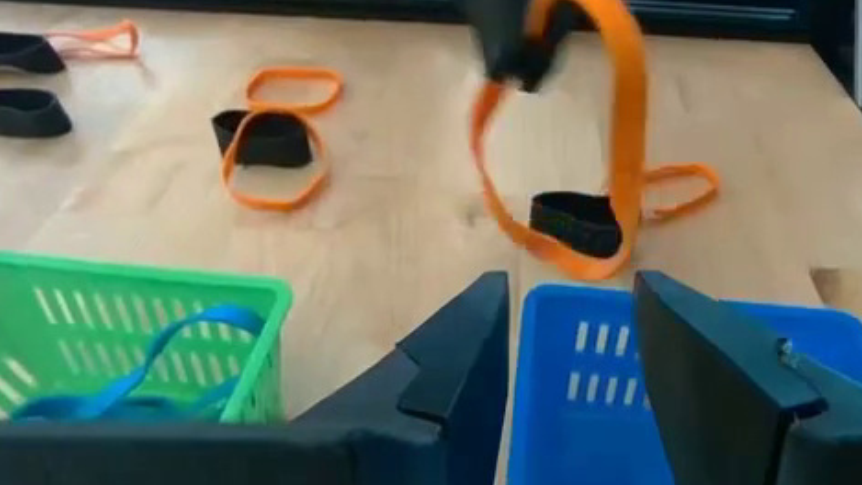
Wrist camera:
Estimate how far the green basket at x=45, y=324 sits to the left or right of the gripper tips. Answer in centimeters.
Just about 17.8 centimeters to the left.
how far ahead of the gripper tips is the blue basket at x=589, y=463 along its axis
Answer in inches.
2.8 inches forward.
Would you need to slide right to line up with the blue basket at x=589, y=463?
yes
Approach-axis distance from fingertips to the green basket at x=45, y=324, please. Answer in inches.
Around 3.3 inches to go.
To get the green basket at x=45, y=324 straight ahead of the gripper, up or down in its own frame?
It's down.
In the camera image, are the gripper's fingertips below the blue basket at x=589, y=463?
No.
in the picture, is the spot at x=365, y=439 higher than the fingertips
No.
